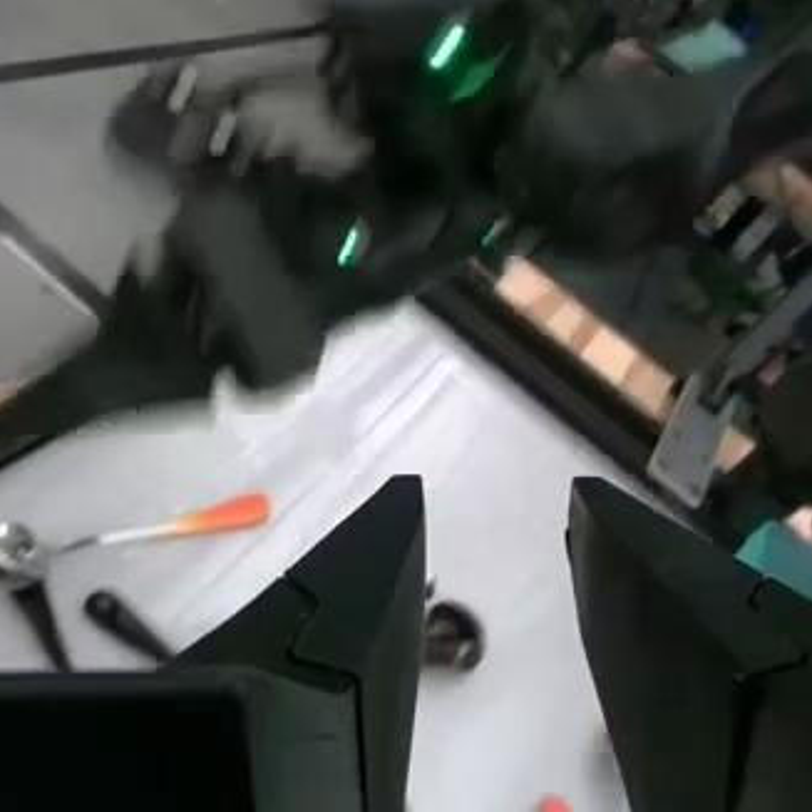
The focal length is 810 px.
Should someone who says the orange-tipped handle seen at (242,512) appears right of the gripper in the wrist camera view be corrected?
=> yes
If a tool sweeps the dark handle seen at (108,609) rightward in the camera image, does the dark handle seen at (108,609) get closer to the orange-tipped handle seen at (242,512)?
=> yes
